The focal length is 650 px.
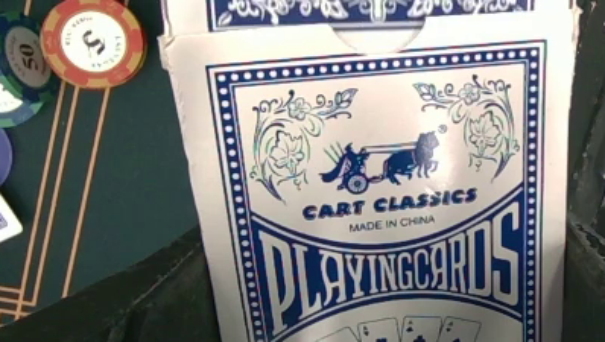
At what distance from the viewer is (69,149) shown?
1.097 feet

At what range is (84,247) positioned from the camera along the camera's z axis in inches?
13.75

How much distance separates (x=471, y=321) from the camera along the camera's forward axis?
0.118 metres

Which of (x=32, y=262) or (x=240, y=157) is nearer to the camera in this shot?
(x=240, y=157)

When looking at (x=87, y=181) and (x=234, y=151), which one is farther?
(x=87, y=181)

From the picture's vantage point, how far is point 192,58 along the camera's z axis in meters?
0.103

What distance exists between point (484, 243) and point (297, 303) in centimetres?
3.4

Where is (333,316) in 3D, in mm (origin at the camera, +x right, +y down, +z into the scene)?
(6, 26, 119)

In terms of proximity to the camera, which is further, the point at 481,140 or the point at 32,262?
the point at 32,262

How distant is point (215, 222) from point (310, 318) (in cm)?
2.4

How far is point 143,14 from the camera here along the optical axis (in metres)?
0.315

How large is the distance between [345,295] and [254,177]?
0.027m

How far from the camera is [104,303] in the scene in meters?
0.098

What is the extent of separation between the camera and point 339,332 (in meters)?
0.120

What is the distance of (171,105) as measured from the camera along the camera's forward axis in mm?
328

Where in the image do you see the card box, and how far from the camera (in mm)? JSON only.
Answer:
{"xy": [373, 199], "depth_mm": 110}

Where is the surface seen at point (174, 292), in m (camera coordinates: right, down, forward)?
(-0.018, 0.017, 0.103)

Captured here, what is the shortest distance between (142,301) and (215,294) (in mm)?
22
